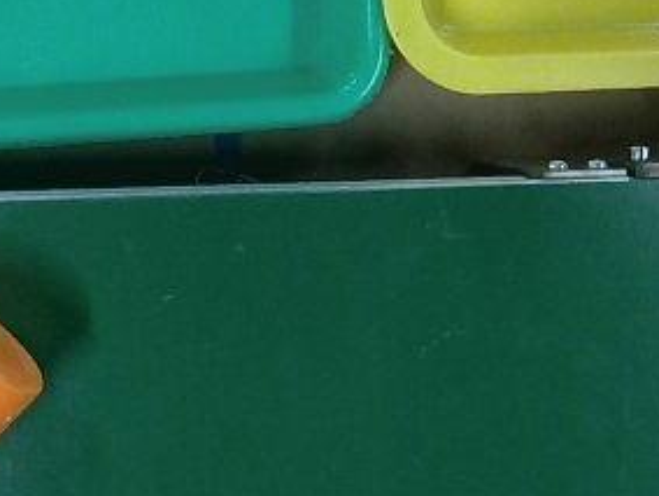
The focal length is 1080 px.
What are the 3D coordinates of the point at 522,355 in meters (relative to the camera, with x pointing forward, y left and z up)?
(0.374, -0.067, -0.037)

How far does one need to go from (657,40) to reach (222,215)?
0.632ft

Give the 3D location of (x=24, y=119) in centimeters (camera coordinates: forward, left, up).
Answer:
(37.7, 10.5, 4.4)

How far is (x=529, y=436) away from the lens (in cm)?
37.9

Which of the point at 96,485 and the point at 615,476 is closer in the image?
the point at 96,485

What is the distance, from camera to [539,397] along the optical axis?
1.238ft

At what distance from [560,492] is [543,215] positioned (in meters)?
0.10

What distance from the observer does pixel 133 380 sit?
35.2cm

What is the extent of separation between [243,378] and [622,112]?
19.8 cm

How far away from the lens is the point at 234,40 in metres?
0.41

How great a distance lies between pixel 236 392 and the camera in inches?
14.10

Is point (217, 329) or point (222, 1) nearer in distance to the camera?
point (217, 329)

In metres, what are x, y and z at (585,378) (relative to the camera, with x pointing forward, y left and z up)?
(0.379, -0.091, -0.046)

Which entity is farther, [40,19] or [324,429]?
[40,19]

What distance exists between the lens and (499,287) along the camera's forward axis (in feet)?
1.21

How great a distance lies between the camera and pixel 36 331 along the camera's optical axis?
34.5 centimetres

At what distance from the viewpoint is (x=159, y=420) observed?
1.166 feet

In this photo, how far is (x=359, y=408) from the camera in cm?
36.6

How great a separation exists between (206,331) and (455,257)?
86 mm

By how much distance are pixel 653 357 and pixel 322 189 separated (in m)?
0.14

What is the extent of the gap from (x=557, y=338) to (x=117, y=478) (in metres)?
0.16
